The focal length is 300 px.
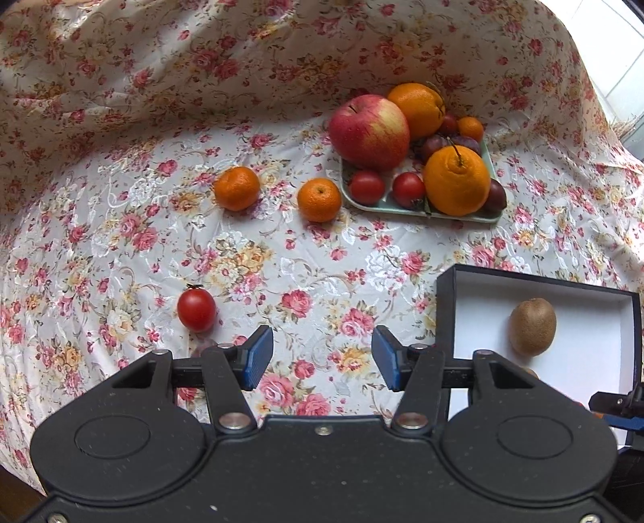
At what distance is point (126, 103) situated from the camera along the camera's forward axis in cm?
25.8

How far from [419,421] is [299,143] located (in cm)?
30.2

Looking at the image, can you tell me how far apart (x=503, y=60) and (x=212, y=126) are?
36.2 cm

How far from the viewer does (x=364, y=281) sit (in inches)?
10.32

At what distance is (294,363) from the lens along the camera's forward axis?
0.771ft

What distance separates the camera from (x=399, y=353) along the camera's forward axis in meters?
0.103

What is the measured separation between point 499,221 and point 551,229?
0.269 feet

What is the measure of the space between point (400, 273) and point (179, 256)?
0.205 meters

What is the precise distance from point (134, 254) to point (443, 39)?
1.293 feet

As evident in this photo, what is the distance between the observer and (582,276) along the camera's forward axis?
0.277 metres

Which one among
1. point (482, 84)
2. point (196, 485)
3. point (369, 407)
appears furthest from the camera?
point (482, 84)

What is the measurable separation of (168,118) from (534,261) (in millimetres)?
479

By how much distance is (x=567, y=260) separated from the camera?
0.283 metres

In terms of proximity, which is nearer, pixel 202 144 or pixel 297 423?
pixel 297 423

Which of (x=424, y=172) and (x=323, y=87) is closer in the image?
(x=424, y=172)

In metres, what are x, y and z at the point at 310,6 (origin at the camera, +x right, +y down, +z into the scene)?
(-0.014, -0.251, 0.216)

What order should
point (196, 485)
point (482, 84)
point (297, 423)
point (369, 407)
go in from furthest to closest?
point (482, 84) → point (369, 407) → point (297, 423) → point (196, 485)

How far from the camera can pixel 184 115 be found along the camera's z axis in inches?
12.74

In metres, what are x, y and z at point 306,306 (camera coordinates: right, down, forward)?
(-0.016, 0.037, 0.252)

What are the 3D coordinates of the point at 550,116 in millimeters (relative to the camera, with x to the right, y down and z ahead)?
(342, -222, 319)

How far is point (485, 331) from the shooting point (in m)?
0.250

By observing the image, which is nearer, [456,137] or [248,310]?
[248,310]

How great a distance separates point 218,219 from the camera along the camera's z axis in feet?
0.895
